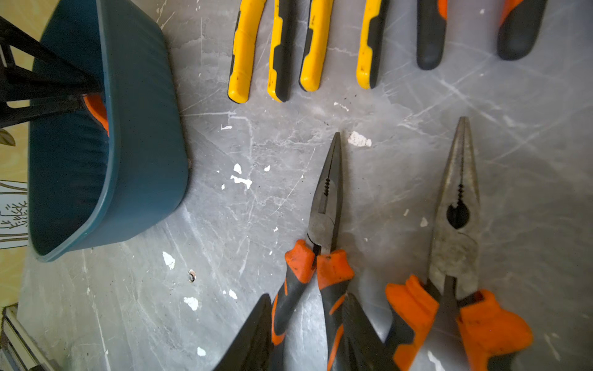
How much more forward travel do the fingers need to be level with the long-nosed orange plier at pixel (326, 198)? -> 0.048 m
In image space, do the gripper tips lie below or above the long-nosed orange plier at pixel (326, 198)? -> below
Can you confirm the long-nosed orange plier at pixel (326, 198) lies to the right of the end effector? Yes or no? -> yes
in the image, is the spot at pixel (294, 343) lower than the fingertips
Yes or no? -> yes
